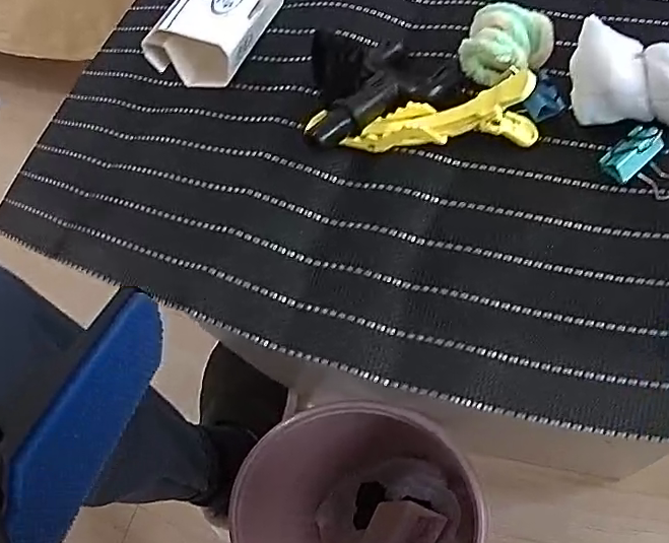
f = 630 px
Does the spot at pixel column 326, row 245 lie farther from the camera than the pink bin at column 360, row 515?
no
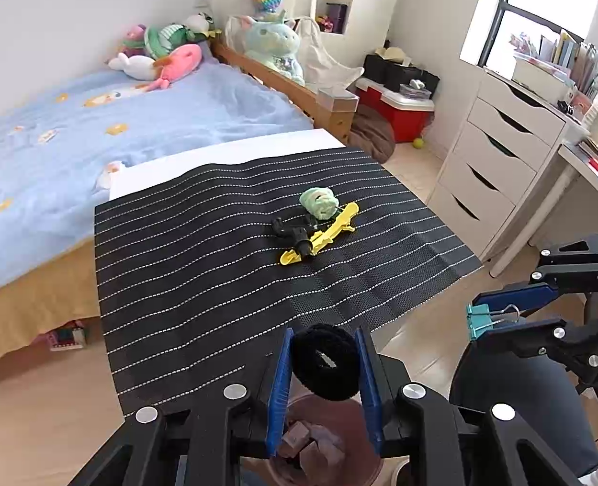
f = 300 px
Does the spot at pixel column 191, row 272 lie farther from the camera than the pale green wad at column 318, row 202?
no
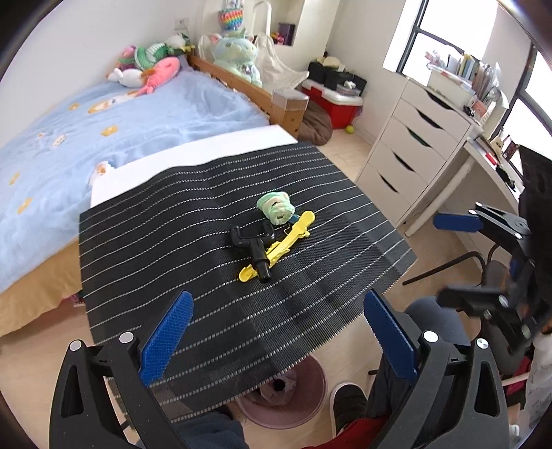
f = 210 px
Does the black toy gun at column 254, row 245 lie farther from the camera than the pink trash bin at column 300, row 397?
no
